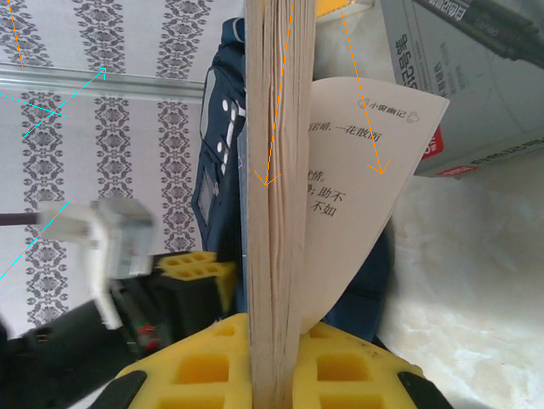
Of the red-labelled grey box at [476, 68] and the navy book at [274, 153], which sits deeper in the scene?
The red-labelled grey box.
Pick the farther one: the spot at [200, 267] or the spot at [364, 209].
The spot at [200, 267].
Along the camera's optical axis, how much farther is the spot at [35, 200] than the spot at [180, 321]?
44.8 cm.
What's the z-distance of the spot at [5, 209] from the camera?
65.4 cm.
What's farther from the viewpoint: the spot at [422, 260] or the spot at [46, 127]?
The spot at [46, 127].
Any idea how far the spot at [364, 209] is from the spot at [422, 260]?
15.1 cm.
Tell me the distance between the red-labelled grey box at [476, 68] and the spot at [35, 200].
78.2 cm.
